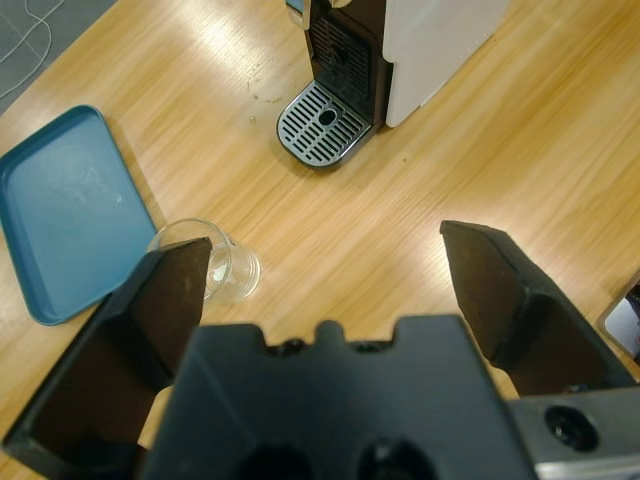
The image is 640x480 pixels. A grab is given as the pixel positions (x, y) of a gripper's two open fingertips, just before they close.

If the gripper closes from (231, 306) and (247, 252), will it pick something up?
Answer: No

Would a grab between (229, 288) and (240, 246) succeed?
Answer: No

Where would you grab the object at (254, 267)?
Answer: [[223, 311], [246, 225]]

